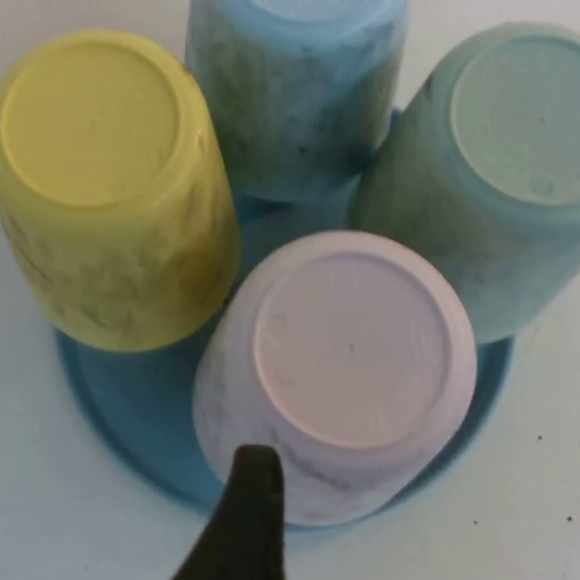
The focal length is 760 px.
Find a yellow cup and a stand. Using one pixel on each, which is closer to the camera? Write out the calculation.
Yellow cup: at (106, 191), depth ≈ 18.1 cm
Stand: at (125, 404), depth ≈ 33.2 cm
Depths: 18.1 < 33.2
Closer: yellow cup
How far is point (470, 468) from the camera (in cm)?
32.7
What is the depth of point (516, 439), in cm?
32.9
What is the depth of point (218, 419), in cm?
19.9
